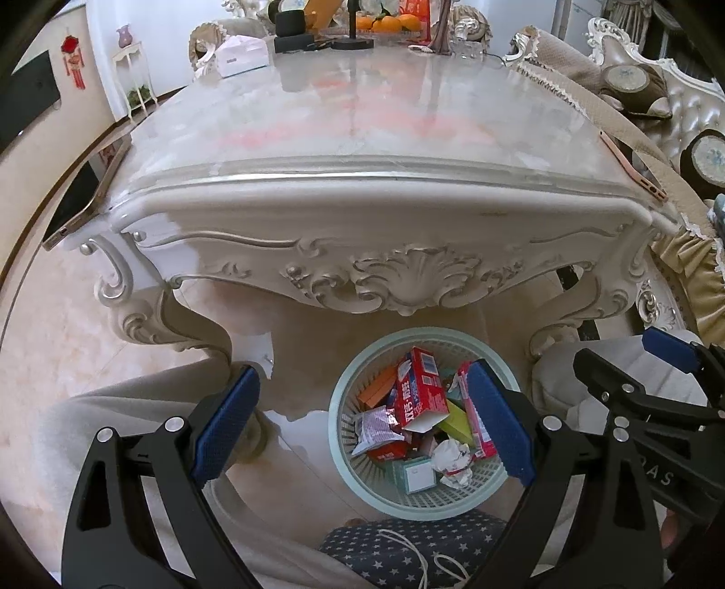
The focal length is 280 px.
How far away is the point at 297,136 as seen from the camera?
16.0cm

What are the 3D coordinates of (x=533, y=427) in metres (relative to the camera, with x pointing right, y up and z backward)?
(0.053, -0.041, -0.066)

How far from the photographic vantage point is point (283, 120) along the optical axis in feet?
0.586

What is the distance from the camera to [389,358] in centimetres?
37.8

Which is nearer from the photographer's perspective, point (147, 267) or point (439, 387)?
point (147, 267)

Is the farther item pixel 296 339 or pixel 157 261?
pixel 296 339

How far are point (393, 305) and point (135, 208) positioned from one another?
10.68 inches

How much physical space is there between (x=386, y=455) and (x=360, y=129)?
1.257 feet

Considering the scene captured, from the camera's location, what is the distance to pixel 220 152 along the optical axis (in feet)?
0.507

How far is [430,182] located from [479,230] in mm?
84

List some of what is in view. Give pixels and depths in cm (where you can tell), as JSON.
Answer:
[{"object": "torn foil wrapper", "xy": [374, 428], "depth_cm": 33.5}, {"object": "crumpled paper wad", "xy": [453, 458], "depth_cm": 30.4}, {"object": "yellow-green box", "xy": [456, 424], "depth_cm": 32.4}, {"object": "pink phone", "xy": [632, 170]}, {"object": "red carton", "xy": [419, 392], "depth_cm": 31.9}, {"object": "pale green basket", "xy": [338, 435], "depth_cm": 28.8}]

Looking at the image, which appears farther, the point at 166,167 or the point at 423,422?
the point at 423,422

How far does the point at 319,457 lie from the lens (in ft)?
1.542

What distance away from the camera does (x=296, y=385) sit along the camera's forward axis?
21.42 inches

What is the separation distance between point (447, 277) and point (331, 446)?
0.225 meters

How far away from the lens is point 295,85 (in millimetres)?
244

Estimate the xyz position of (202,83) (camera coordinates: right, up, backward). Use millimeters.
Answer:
(-287, 380, -330)

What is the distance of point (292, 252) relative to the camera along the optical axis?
0.776 feet
